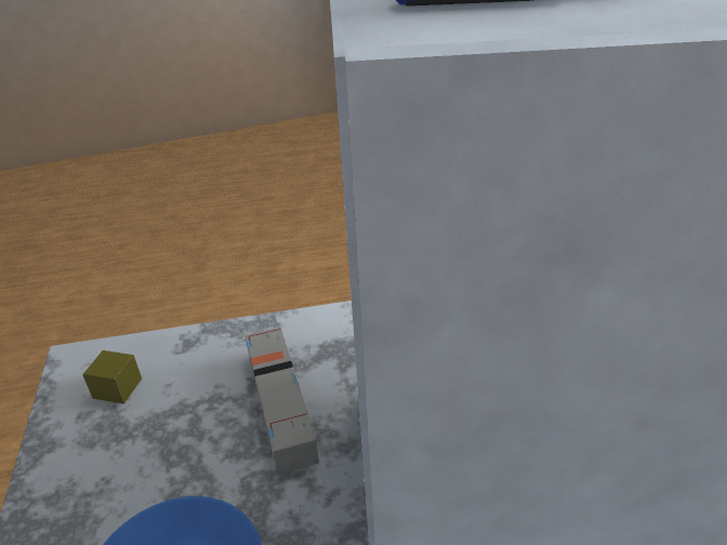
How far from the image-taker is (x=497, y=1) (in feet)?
0.842

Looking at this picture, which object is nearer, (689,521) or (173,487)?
(689,521)

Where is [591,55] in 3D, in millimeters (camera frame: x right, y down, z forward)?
(75, -71, 211)

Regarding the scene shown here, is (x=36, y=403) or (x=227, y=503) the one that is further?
(x=36, y=403)

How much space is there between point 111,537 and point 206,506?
0.087m

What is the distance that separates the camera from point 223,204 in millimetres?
2841

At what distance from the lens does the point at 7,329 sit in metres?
2.229

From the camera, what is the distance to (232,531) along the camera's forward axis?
621 millimetres

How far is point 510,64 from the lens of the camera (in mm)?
212

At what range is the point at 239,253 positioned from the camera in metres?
2.533

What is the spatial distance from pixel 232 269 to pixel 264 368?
1.735 meters

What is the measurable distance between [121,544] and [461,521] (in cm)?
39.1

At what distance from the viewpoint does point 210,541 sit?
62.4 centimetres

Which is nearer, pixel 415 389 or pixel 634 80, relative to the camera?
pixel 634 80

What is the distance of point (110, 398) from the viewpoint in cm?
77.7

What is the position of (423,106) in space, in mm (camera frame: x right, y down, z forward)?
(20, -56, 218)

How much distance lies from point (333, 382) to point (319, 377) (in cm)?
1.9
